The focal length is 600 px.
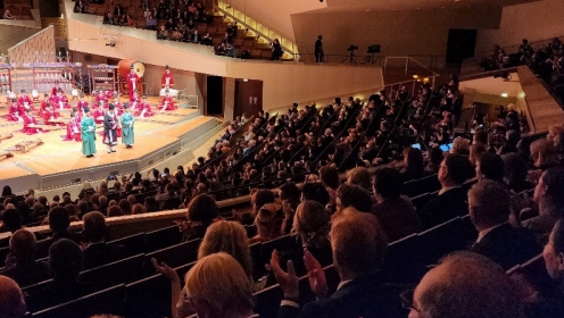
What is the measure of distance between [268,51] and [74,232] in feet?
55.8

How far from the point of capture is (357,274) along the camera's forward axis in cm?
255

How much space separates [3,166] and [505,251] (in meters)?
13.4

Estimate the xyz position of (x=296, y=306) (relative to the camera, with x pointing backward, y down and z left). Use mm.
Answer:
(-2776, 678, -63)

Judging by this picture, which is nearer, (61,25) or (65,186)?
(65,186)

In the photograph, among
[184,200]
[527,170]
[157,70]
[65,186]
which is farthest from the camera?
[157,70]

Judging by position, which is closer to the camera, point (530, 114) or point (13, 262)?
point (13, 262)

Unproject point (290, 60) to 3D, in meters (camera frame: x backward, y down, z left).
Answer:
(-20.76, -3.36, -0.27)

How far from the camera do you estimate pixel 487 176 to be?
4006 mm

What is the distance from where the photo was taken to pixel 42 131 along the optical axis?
57.9ft

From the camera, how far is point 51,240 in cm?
478

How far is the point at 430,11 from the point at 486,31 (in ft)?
6.27

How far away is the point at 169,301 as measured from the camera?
3.75 m

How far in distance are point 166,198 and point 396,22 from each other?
15118mm

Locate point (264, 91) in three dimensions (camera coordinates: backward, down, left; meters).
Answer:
(-21.07, -2.35, 0.63)

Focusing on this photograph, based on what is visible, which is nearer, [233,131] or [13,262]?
[13,262]

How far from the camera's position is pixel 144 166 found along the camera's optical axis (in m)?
15.9

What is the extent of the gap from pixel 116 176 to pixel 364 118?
5973mm

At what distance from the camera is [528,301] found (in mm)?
2489

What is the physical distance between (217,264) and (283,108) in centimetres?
1864

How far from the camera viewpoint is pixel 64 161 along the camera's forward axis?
14685mm

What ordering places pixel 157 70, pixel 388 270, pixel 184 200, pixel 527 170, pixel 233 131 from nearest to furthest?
pixel 388 270
pixel 527 170
pixel 184 200
pixel 233 131
pixel 157 70

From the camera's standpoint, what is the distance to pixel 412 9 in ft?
66.6
